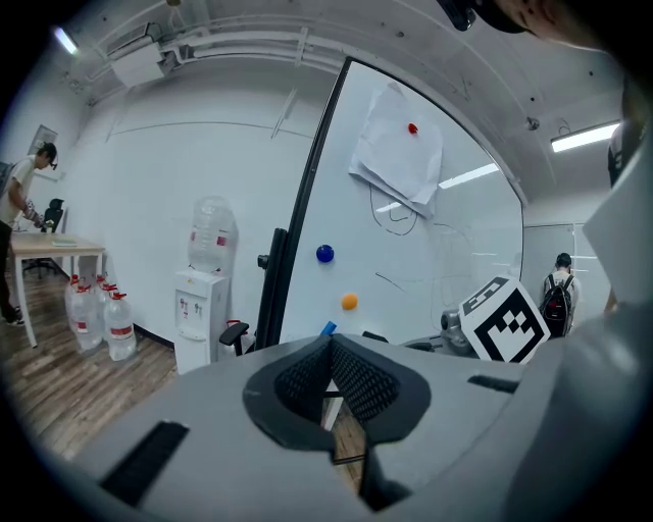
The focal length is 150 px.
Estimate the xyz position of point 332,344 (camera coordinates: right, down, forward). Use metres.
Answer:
(0.003, 0.059, 0.099)

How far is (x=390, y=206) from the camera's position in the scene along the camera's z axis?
11.14 inches

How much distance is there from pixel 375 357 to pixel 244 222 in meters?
1.22

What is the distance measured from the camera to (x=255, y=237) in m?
1.07

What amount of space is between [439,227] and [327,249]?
28.2 cm

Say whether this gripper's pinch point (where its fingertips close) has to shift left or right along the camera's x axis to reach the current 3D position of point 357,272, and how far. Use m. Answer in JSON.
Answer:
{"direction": "right", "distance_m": 0.045}

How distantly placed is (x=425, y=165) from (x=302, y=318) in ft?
1.43

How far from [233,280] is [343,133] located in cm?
116.3

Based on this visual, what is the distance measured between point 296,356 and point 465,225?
510 mm

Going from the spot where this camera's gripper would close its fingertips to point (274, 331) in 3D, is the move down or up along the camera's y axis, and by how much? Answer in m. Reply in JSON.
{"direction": "down", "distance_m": 0.071}

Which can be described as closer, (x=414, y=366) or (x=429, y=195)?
(x=414, y=366)

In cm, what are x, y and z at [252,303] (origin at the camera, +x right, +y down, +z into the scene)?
(-57.6, 33.1, 108.4)

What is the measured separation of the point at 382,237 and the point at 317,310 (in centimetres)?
18.0

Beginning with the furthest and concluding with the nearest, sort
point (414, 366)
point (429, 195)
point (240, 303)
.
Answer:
point (240, 303)
point (429, 195)
point (414, 366)

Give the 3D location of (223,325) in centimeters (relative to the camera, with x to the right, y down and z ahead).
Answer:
(-78.5, 49.7, 98.2)

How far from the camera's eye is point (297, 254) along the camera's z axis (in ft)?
0.82

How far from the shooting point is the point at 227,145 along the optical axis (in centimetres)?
98.9

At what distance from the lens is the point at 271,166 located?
108.1 cm

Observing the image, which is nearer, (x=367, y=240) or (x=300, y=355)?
(x=300, y=355)

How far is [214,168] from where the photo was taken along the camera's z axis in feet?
3.21

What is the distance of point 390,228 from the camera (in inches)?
11.22

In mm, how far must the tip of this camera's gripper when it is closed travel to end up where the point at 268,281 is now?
158

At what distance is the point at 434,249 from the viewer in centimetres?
31.6

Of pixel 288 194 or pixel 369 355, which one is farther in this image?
pixel 288 194

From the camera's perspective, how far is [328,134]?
0.811ft

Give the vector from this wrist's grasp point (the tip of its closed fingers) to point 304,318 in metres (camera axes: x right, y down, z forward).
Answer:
(-0.049, 0.049, 0.147)

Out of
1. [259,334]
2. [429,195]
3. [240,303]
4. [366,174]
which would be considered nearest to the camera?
[259,334]
